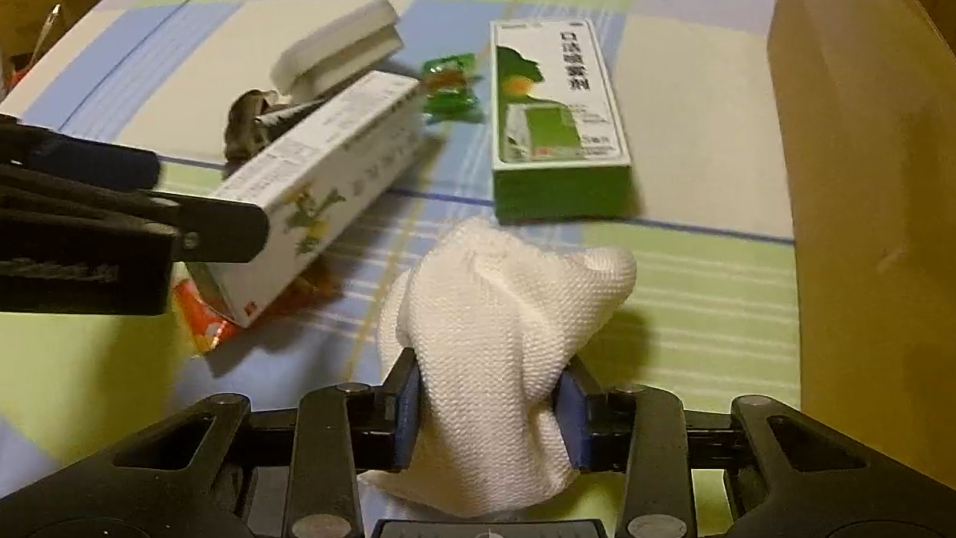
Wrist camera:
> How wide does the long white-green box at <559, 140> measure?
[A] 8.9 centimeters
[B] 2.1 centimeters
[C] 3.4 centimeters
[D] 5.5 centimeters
[D] 5.5 centimeters
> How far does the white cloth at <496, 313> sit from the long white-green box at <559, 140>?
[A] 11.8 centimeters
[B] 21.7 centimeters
[A] 11.8 centimeters
